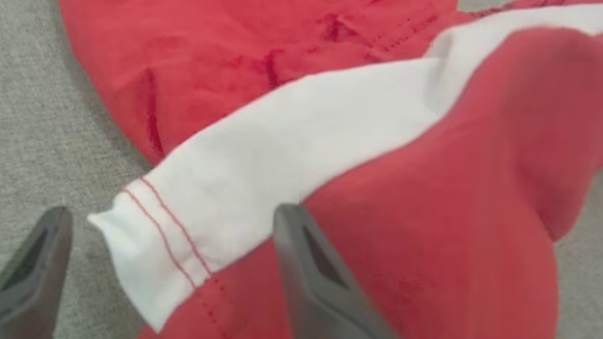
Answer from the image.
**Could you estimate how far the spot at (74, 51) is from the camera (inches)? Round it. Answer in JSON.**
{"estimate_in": 6}

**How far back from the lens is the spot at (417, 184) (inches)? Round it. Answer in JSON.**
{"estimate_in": 5}

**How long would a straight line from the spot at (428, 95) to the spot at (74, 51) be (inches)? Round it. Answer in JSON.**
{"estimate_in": 4}

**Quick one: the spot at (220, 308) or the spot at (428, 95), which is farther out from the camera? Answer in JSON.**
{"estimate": "spot at (428, 95)"}

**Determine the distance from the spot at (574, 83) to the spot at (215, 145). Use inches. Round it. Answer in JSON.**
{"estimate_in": 4}

